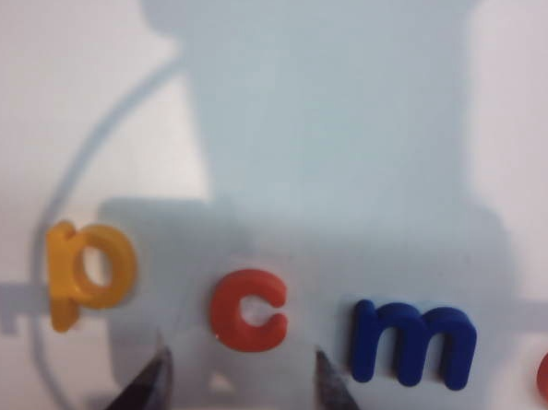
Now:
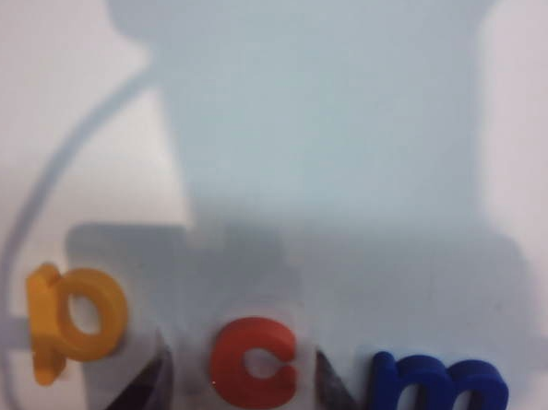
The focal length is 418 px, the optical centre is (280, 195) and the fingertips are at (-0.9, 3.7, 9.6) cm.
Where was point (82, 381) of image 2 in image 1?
[94, 327]
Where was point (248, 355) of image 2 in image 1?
[243, 302]
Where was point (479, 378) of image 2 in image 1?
[450, 322]
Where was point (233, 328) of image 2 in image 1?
[231, 279]
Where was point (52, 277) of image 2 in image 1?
[69, 232]
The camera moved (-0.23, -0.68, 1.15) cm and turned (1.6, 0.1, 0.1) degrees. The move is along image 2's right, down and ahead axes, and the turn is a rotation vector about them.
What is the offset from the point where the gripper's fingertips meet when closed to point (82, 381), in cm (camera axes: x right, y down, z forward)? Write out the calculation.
In image 1: (94, 327)
Lens distortion: small
Without the rotation = (94, 327) rotated by (-1.6, -0.1, -0.1) degrees = (92, 340)
Disparity in y = 340 − 381 = -41 px
Pixels from centre = 340 − 195 = 145 px
Depth = (focal length × move down − pixels from centre × move ahead) ÷ disparity = (418 × (-0.68) − 145 × 1.15) ÷ (-41) = (-284.24 − 166.75) ÷ (-41) = -450.99 ÷ (-41) = 11.0 cm
Right of the camera = (x − centre x) × depth ÷ focal length = (82 − 280) × 11.0 ÷ 418 = -5.2 cm
Down from the camera = (y − centre y) × depth ÷ focal length = (381 − 195) × 11.0 ÷ 418 = 4.9 cm
From the fingertips = (right, down, depth) − fingertips = (-5.2, 4.9, 11.0) − (-0.9, 3.7, 9.6) = (-4.3, 1.2, 1.4) cm
Between the fingers? maybe
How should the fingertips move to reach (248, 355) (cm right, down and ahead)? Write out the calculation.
In image 1: (243, 302)
Lens distortion: small
Without the rotation = (243, 302) rotated by (-1.6, -0.1, -0.1) degrees = (242, 315)
Disparity in y = 315 − 355 = -40 px
Pixels from centre = 315 − 195 = 120 px
Depth = (focal length × move down − pixels from centre × move ahead) ÷ disparity = (418 × (-0.68) − 120 × 1.15) ÷ (-40) = (-284.24 − 138) ÷ (-40) = -422.24 ÷ (-40) = 10.6 cm
Right of the camera = (x − centre x) × depth ÷ focal length = (248 − 280) × 10.6 ÷ 418 = -0.8 cm
Down from the camera = (y − centre y) × depth ÷ focal length = (355 − 195) × 10.6 ÷ 418 = 4.1 cm
From the fingertips = (right, down, depth) − fingertips = (-0.8, 4.1, 10.6) − (-0.9, 3.7, 9.6) = (0.1, 0.4, 1.0) cm
Between the fingers? maybe
